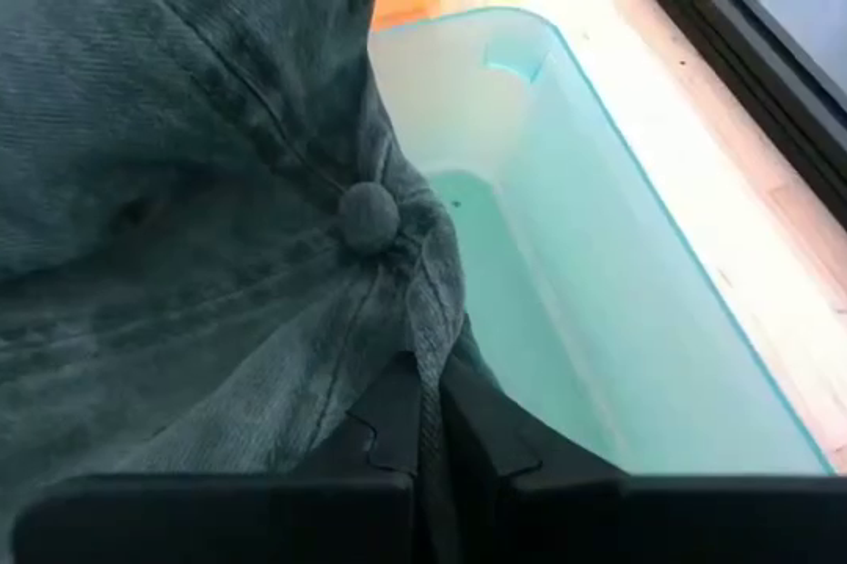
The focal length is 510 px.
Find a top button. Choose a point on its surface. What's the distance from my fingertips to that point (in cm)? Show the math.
Where the fingertips would meet: at (418, 372), depth ≈ 10.9 cm
Top button: at (369, 209), depth ≈ 10.8 cm
Ahead = object depth - fingertip depth = 10.8 - 10.9 = -0.1 cm
Right of the fingertips ≈ -1.1 cm
Down from the fingertips ≈ -3.5 cm
Straight-line distance = sqrt(ahead^2 + right^2 + down^2) = sqrt((-0.1)^2 + (-1.1)^2 + (-3.5)^2) = 3.7 cm
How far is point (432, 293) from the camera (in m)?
0.098
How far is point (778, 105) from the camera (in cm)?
22.2
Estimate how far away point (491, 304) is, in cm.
19.2
